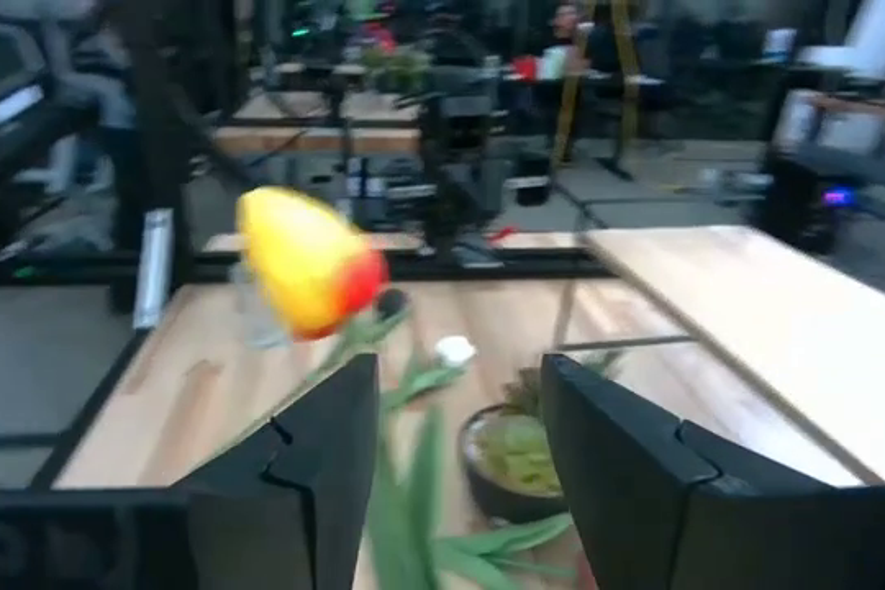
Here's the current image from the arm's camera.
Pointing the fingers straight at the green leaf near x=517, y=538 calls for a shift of 5.4 cm right and 22.6 cm down.
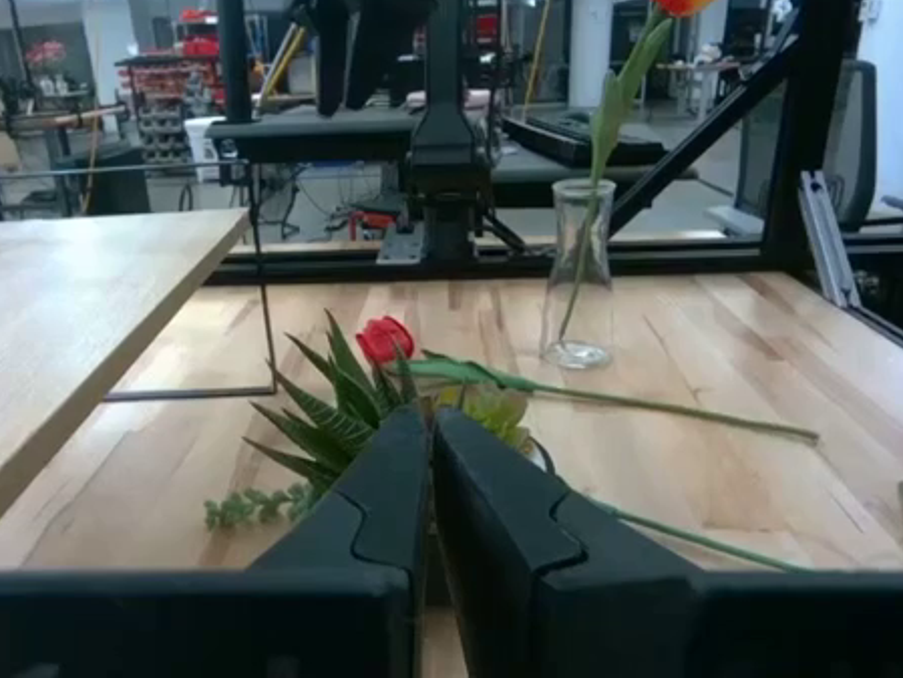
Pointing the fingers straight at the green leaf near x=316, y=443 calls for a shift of 3.5 cm left and 10.1 cm down.
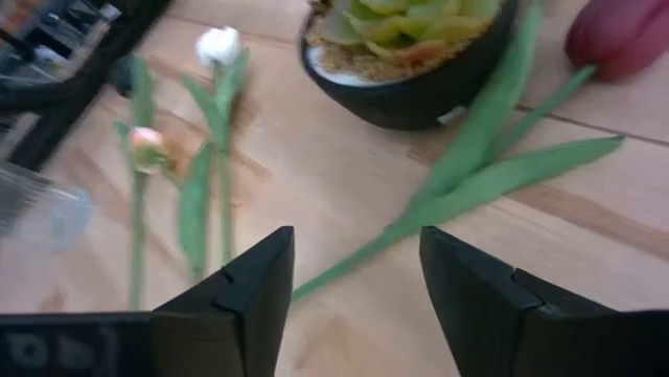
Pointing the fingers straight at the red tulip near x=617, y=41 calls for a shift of 10.2 cm right and 6.3 cm up.
